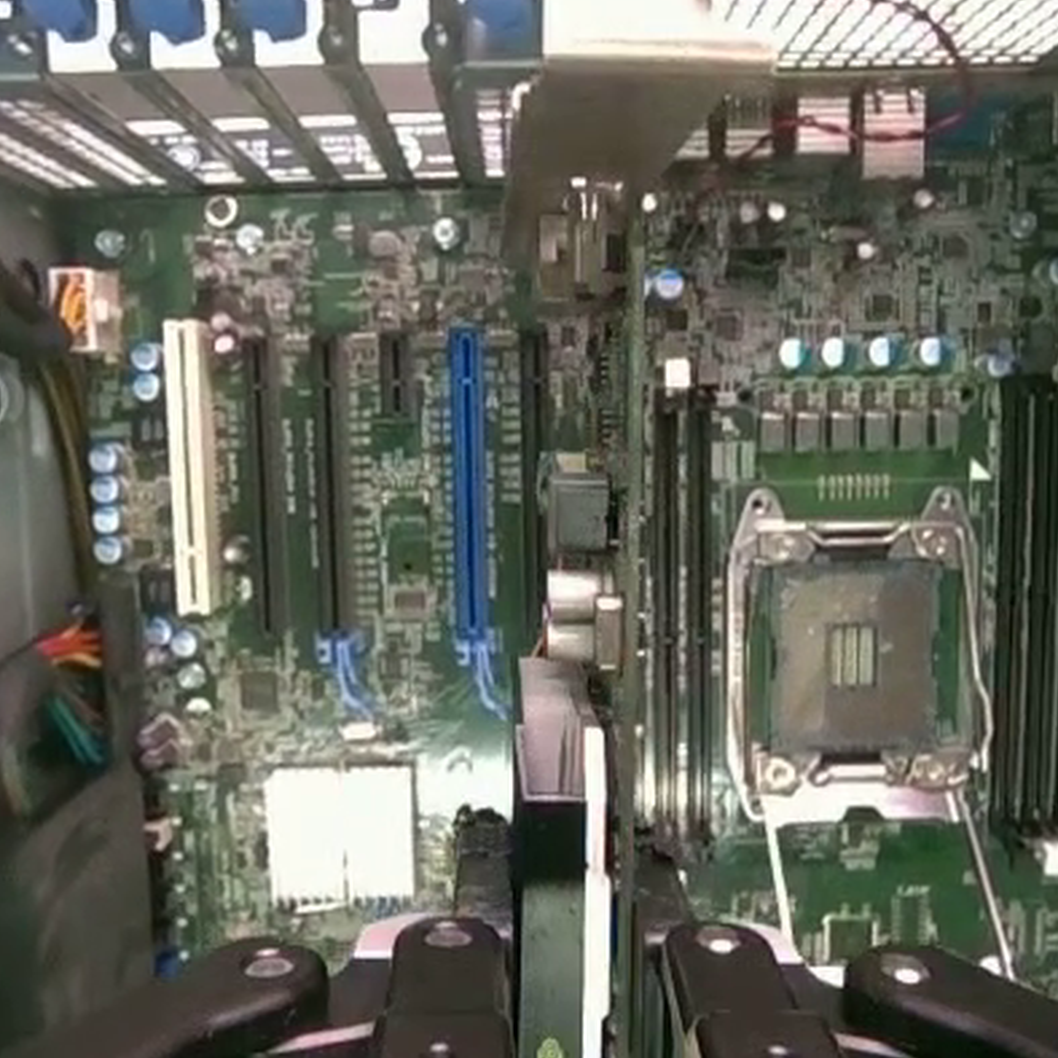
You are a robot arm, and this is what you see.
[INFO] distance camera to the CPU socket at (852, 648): 32 centimeters
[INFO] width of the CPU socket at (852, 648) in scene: 8 centimeters
